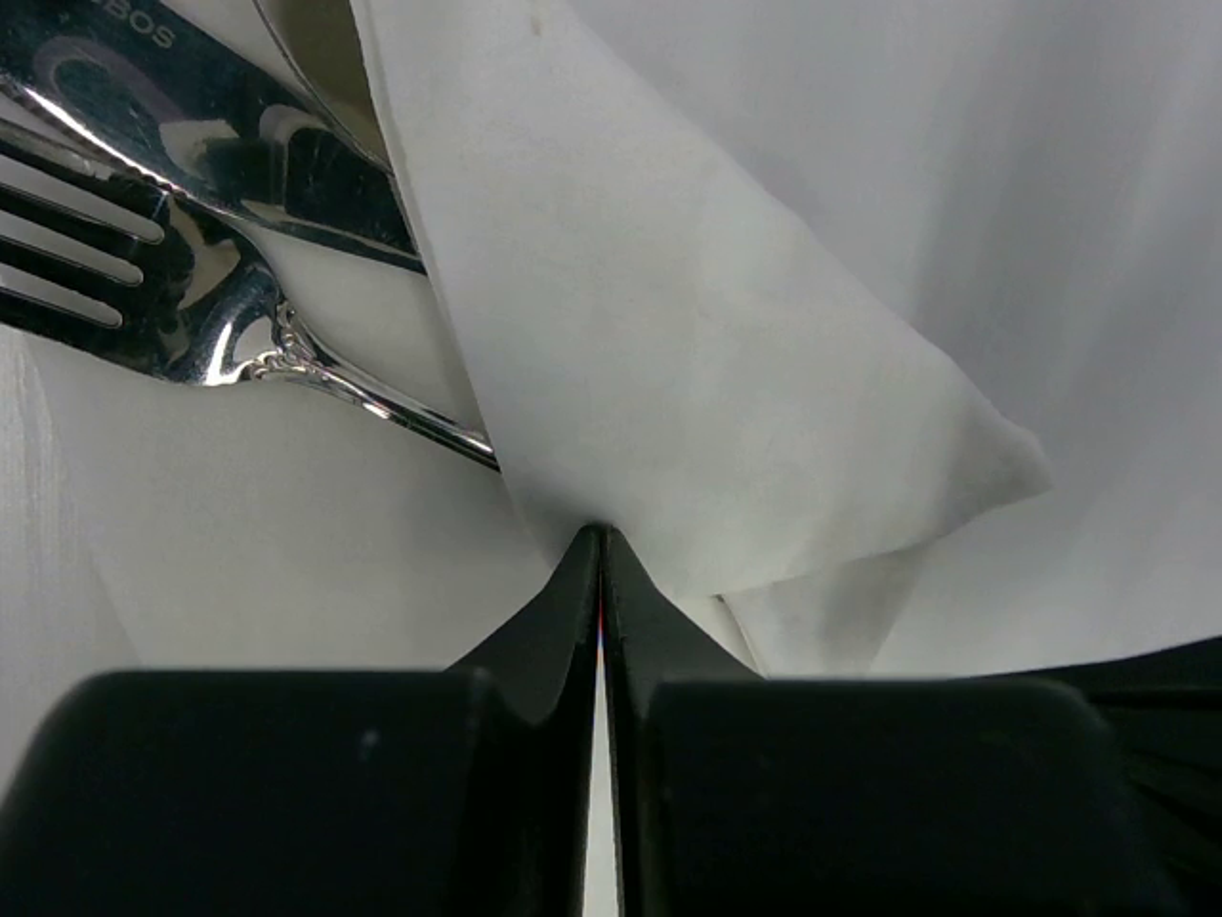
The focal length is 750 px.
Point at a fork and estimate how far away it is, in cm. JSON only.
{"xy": [197, 306], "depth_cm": 11.5}
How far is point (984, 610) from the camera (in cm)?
20.3
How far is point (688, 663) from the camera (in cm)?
8.5
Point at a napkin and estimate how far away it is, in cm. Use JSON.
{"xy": [690, 377], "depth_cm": 14.1}
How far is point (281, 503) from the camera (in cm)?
13.0
